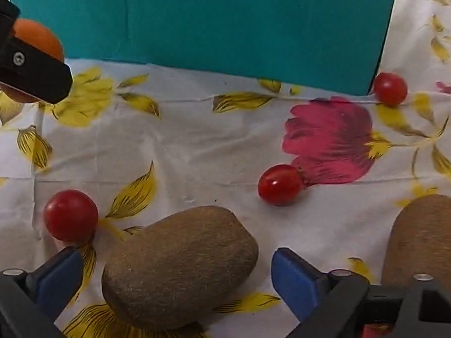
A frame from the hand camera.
What's the brown fuzzy fruit seen at [176, 269]'s width? (Unit: mm) No need to be exact. Answer: 39
What's the overall length of the brown fuzzy fruit seen at [176, 269]? (Unit: mm) No need to be exact. Answer: 55
Can you tell how far the tomato seen at [70, 212] is from the camera? (Unit: mm) No need to be exact. Answer: 172
